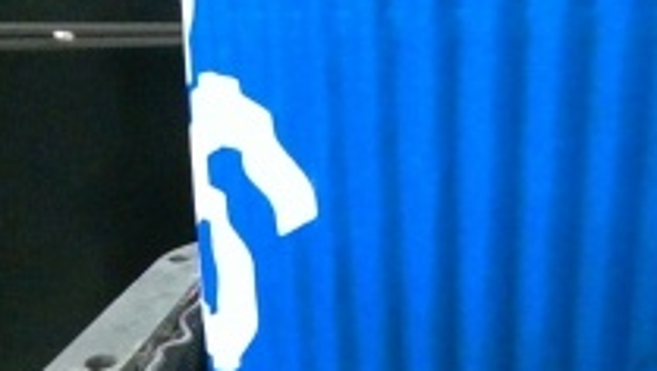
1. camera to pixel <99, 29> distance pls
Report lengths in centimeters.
121.2 centimeters
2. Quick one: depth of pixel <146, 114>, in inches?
51.9 inches
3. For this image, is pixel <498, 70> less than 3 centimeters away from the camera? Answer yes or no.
No
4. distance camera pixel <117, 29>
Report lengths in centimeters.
123.1 centimeters
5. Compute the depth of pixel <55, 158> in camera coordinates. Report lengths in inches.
48.7 inches
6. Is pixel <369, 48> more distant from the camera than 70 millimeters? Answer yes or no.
No
